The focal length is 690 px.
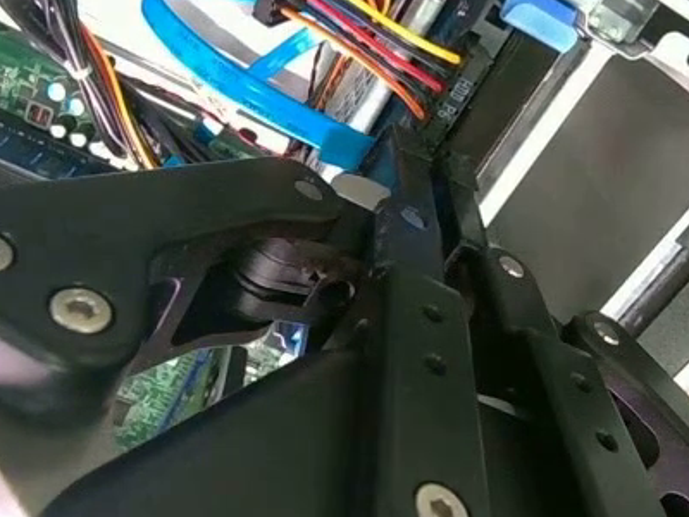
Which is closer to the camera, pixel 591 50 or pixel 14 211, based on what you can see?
pixel 14 211

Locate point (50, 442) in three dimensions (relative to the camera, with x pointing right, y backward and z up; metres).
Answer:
(-0.029, -0.070, -0.018)

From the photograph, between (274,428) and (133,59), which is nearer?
(274,428)

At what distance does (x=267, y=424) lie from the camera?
7.4 cm

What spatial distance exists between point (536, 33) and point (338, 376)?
97mm

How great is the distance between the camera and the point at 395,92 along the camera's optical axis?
6.37 inches

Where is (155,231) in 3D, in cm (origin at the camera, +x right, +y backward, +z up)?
(-2.3, -8.6, 0.3)

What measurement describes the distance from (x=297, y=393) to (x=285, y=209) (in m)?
0.034

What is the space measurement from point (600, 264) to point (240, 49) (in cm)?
18.8

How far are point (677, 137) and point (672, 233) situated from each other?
0.152 feet

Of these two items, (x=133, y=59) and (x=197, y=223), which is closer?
(x=197, y=223)

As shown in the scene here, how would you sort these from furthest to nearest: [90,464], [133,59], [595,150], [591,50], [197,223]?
[133,59]
[595,150]
[591,50]
[197,223]
[90,464]

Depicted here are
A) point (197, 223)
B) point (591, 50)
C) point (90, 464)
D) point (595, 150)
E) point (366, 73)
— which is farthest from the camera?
point (595, 150)

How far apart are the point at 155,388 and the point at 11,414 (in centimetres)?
34.2

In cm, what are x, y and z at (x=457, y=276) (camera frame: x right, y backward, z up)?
(2.1, -12.7, -0.3)

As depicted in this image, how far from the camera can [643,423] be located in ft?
0.346

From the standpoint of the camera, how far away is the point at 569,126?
0.918 ft

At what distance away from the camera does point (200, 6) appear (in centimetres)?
29.8

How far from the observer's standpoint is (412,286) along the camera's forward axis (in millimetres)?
94

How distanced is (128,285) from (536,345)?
0.184ft

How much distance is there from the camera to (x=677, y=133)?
0.644 feet

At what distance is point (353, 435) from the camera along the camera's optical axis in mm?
76

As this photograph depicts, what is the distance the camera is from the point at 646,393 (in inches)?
4.18
